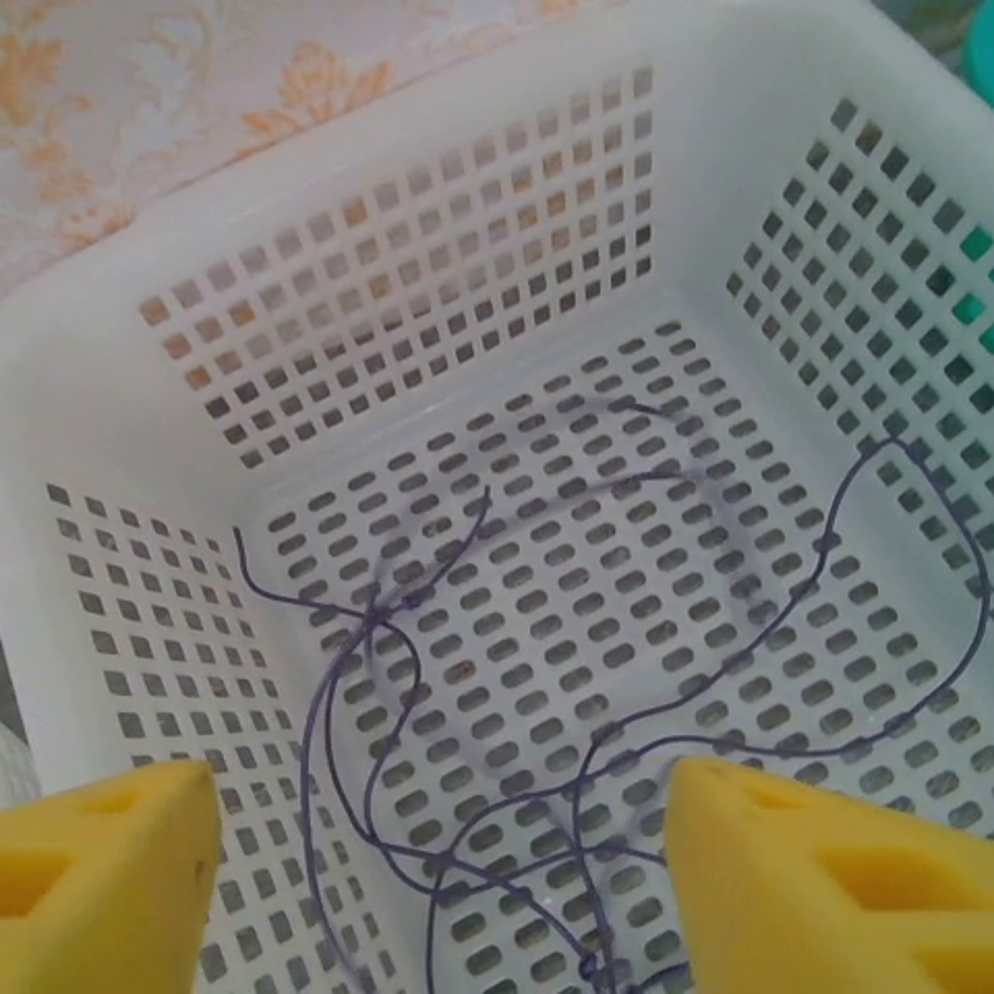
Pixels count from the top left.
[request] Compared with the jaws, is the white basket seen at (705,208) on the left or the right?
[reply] right
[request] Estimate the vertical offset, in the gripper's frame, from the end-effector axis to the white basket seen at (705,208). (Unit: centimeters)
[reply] up: 3.9 cm
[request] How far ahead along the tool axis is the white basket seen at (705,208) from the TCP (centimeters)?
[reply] roughly 21.7 cm
